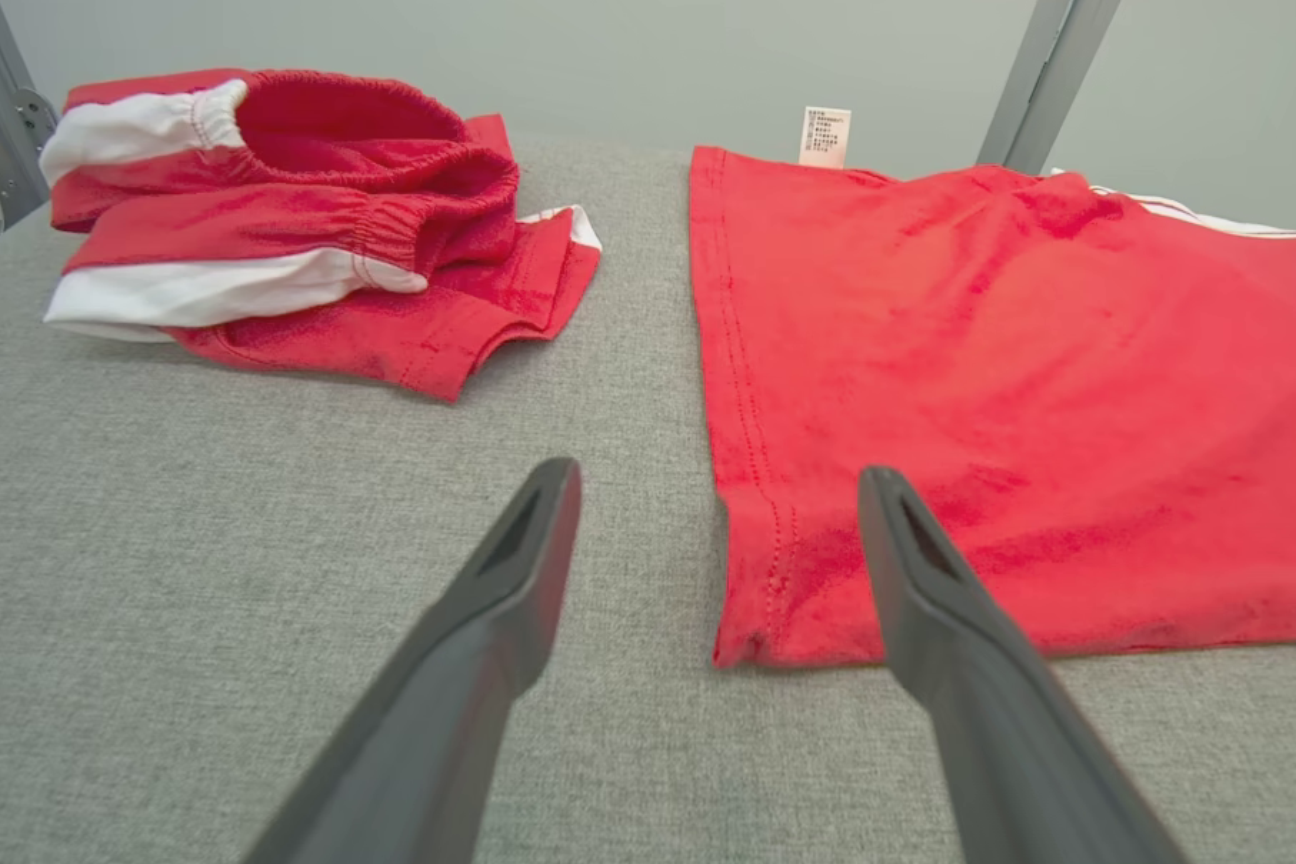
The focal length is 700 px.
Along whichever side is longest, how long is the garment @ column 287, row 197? It's 19.8 cm long.
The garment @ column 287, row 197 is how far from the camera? It's 21.2 cm away.
